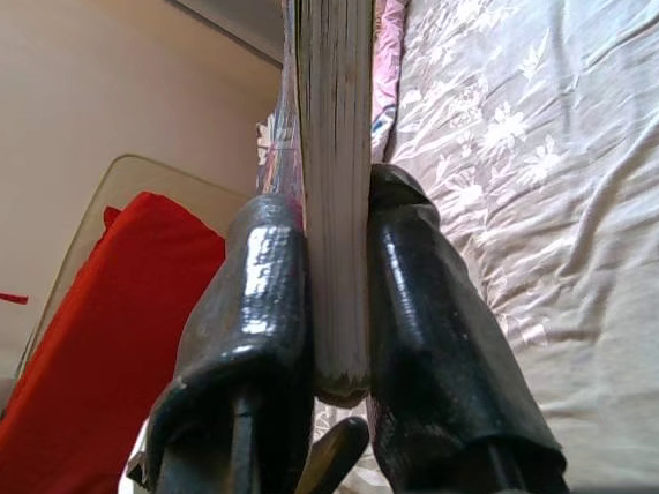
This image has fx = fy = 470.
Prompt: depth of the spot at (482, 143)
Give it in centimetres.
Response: The depth is 65.9 cm.

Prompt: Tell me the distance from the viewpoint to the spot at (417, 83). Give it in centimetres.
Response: It's roughly 88.9 cm from the lens.

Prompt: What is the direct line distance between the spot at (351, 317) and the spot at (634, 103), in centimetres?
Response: It's about 51.6 cm.

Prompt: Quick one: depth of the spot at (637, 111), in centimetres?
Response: 46.0 cm or so.

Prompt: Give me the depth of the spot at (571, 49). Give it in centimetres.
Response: Close to 57.1 cm.

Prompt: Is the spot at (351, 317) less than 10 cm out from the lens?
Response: yes

